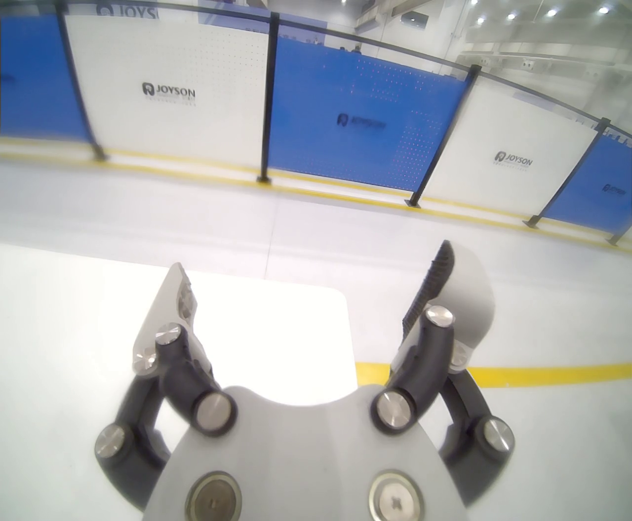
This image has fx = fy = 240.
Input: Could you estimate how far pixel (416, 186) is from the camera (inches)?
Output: 86.3 in.
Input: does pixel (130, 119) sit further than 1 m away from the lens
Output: Yes.
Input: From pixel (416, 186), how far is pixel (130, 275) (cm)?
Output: 228.7 cm.
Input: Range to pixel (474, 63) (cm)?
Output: 163.9 cm.
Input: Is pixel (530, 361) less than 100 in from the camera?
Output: Yes.
